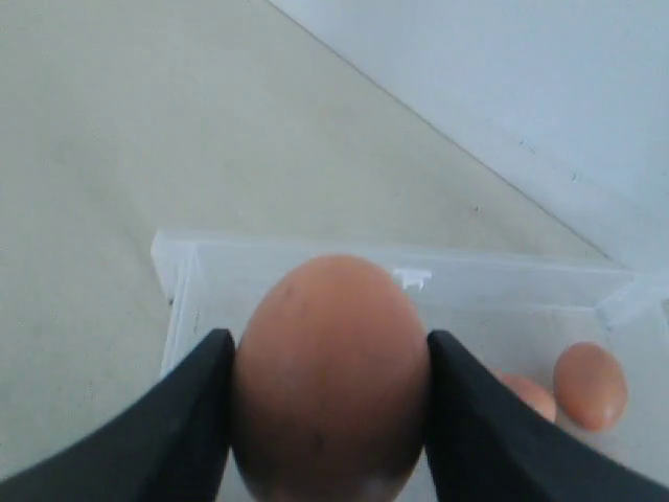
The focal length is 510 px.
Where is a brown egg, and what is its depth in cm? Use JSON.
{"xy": [330, 375], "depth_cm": 8.5}
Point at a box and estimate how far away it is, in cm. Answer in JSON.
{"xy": [516, 311], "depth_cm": 40.2}
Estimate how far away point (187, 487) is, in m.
0.084
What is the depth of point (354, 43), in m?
0.537
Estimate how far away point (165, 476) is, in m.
0.072
